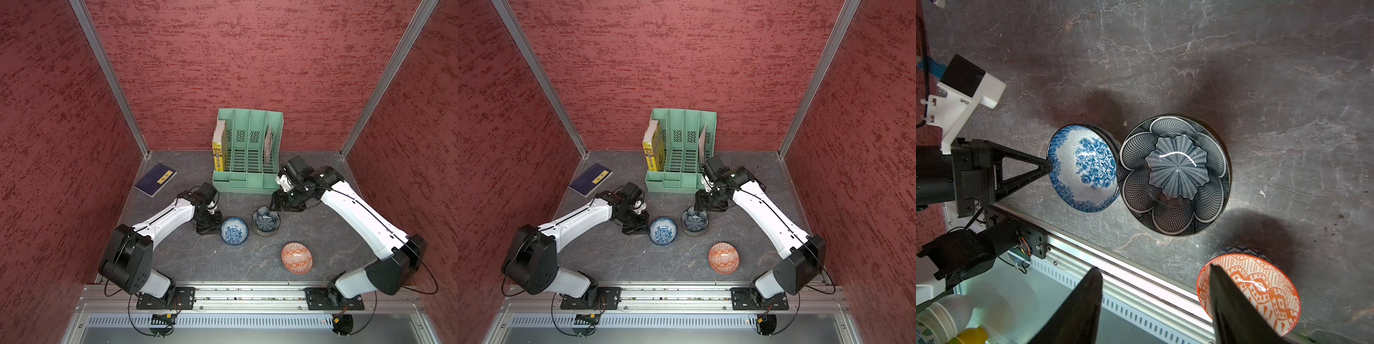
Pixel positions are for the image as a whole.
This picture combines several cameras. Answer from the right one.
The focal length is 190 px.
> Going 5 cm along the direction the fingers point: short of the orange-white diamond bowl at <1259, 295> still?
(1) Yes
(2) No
1
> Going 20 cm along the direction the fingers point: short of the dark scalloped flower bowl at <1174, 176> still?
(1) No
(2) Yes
1
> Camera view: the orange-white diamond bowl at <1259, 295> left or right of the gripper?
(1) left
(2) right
2
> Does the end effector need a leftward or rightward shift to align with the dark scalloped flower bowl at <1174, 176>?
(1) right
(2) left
1
